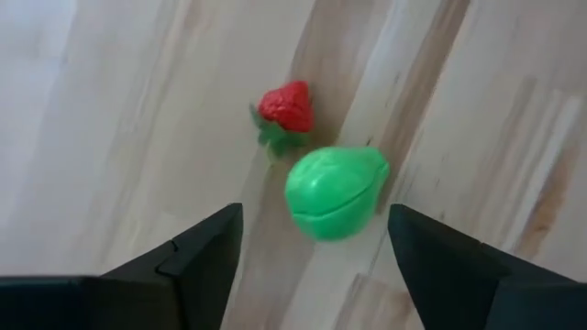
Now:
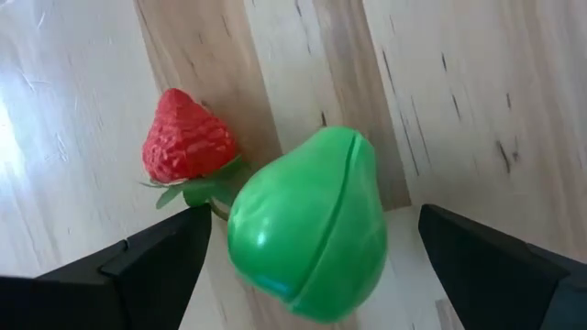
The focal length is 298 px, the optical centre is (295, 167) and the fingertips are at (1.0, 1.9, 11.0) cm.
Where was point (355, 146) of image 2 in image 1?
[384, 167]
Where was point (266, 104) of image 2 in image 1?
[345, 112]
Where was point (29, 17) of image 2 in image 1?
out of view
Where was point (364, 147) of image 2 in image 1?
[386, 171]
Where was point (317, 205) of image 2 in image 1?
[353, 184]
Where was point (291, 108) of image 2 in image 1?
[357, 123]
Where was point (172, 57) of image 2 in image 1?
[312, 50]
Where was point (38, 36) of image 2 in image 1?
out of view
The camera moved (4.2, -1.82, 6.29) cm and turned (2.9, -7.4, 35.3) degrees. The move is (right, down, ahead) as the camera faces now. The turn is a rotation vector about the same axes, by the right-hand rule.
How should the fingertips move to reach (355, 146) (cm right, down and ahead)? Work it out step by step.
Same point in image 1: (384, 167)
Lens distortion: small
Corrected for the turn = (384, 167) rotated by (-2.9, 7.4, -35.3) degrees = (412, 116)
Shift in x = 412 - 355 = 57 px
Pixels from centre = 412 - 295 = 117 px
Depth = (focal length × move right - pixels from centre × move ahead) / shift = (298 × 4.2 - 117 × 6.29) / 57 = (1251.6 - 735.93) / 57 = 515.67 / 57 = 9.0 cm
Right of the camera = (x - centre x) × depth / focal length = (355 - 295) × 9.0 / 298 = 1.8 cm
Down from the camera = (y - centre y) × depth / focal length = (146 - 167) × 9.0 / 298 = -0.6 cm
From the fingertips = (right, down, depth) - fingertips = (1.8, -0.6, 9.0) - (1.0, 1.9, 11.0) = (0.8, -2.5, -2.0) cm
Between the fingers? no
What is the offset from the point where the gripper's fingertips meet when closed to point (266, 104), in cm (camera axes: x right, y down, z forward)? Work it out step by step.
Same point in image 1: (345, 112)
Lens distortion: small
Corrected for the turn = (345, 112) rotated by (-2.9, 7.4, -35.3) degrees = (345, 95)
Shift in x = 345 - 266 = 79 px
Pixels from centre = 345 - 295 = 50 px
Depth = (focal length × move right - pixels from centre × move ahead) / shift = (298 × 4.2 - 50 × 6.29) / 79 = (1251.6 - 314.5) / 79 = 937.1 / 79 = 11.9 cm
Right of the camera = (x - centre x) × depth / focal length = (266 - 295) × 11.9 / 298 = -1.2 cm
Down from the camera = (y - centre y) × depth / focal length = (104 - 167) × 11.9 / 298 = -2.5 cm
From the fingertips = (right, down, depth) - fingertips = (-1.2, -2.5, 11.9) - (1.0, 1.9, 11.0) = (-2.2, -4.4, 0.9) cm
Between the fingers? no
